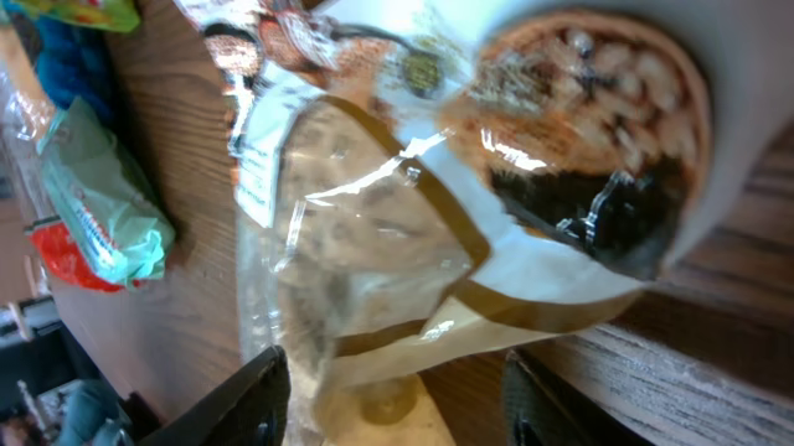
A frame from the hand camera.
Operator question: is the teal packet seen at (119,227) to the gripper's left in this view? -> Yep
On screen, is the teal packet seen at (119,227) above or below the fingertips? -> Above
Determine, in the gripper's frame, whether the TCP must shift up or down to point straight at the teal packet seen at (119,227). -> down
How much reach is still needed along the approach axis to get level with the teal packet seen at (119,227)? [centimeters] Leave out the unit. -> 13.8
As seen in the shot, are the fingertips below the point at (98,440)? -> Nope
